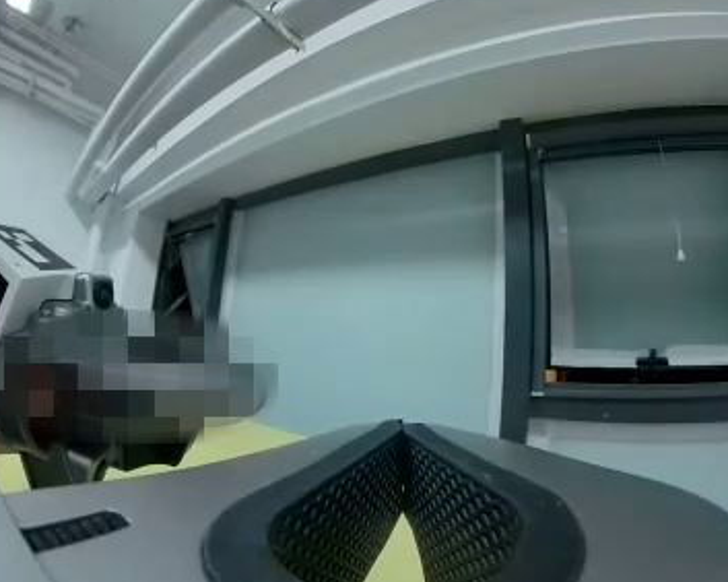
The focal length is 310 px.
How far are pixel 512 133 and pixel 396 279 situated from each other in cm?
64.1

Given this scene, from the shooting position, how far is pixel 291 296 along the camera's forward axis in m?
1.445

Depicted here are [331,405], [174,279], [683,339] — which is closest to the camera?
[683,339]

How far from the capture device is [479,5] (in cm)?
63.1

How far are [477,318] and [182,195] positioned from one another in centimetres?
177.0

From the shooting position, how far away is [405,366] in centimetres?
107.9

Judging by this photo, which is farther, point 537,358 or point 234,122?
point 234,122

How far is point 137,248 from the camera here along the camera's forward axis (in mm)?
2088

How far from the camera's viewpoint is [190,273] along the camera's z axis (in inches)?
82.61

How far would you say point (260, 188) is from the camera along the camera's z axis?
62.07 inches

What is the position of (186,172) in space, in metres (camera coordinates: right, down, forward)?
(-1.007, -0.646, 1.588)

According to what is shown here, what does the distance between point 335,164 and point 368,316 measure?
65.4cm

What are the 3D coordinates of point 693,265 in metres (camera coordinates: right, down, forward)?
(1.047, -0.067, 0.677)

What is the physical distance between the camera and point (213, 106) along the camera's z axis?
1.238 meters

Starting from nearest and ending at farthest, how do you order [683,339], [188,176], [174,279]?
[683,339] < [188,176] < [174,279]

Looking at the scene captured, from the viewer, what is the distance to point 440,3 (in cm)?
65.5

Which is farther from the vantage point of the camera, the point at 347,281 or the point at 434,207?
the point at 347,281

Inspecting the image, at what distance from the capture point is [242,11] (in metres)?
0.733

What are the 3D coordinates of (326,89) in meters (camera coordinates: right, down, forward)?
(-0.154, -0.745, 1.037)

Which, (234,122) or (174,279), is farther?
(174,279)

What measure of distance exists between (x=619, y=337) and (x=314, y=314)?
3.907ft

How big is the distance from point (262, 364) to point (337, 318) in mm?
518

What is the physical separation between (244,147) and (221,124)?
0.653 ft
